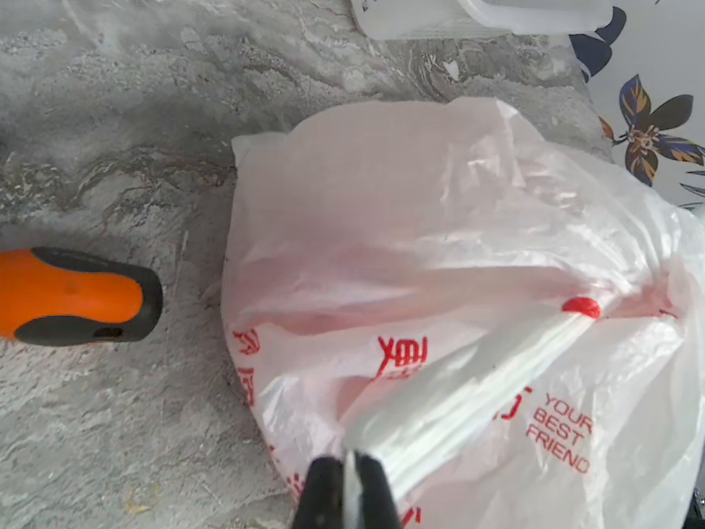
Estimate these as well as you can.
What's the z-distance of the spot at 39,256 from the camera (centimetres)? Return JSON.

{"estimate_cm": 19.9}

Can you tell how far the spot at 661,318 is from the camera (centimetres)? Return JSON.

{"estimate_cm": 18.4}

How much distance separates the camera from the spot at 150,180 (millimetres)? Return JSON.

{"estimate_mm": 258}

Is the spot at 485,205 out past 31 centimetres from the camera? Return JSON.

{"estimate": false}

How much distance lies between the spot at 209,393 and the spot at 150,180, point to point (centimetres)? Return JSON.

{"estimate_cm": 9.8}

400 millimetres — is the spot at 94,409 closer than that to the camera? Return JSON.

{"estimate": true}

